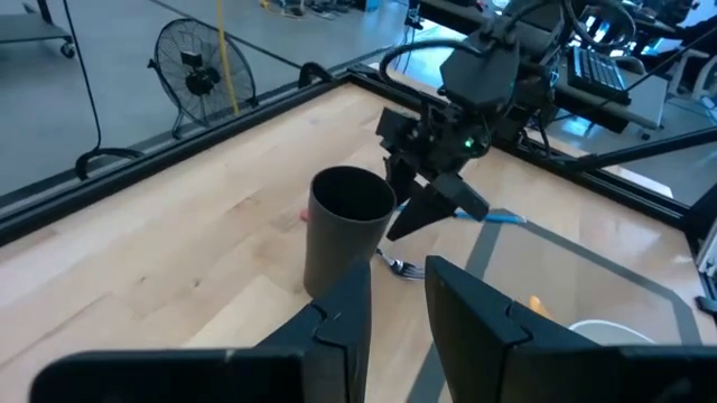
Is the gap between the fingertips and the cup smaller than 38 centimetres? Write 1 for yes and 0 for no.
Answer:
1
